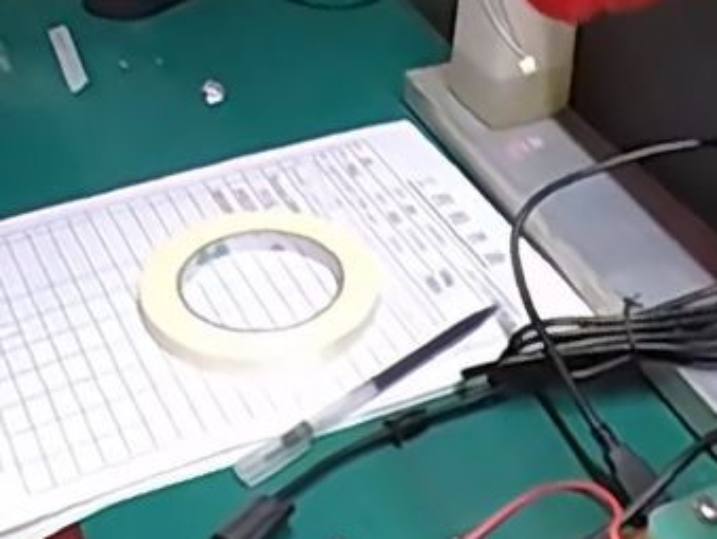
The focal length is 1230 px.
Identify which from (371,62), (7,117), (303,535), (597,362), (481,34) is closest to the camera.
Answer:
(303,535)

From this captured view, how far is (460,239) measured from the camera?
0.631m

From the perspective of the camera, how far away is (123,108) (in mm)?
778

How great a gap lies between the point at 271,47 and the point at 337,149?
17.1 cm

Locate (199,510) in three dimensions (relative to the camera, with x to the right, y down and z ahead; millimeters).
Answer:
(-67, 102, 521)

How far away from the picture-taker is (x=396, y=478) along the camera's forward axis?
51.2 cm

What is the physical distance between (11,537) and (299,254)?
198 millimetres

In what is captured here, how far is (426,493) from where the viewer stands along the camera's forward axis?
50.9 centimetres

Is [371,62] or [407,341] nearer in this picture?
[407,341]

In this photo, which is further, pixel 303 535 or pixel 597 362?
pixel 597 362

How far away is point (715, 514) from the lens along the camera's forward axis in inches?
11.97

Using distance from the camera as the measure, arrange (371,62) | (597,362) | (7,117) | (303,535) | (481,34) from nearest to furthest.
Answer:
(303,535) < (597,362) < (481,34) < (7,117) < (371,62)

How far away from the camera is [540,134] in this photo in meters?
0.671

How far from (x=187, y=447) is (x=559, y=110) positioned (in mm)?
303

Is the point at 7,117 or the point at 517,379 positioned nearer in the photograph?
the point at 517,379

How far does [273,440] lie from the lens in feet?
1.693

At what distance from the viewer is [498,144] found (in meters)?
0.673

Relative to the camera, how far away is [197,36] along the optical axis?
79.2cm

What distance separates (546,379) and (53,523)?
215mm

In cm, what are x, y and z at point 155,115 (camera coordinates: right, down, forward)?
(-12.9, -9.8, 78.9)

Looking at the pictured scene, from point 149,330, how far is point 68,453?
0.076m

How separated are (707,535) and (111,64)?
548 millimetres

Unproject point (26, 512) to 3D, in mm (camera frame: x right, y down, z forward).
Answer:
(-132, 97, 492)
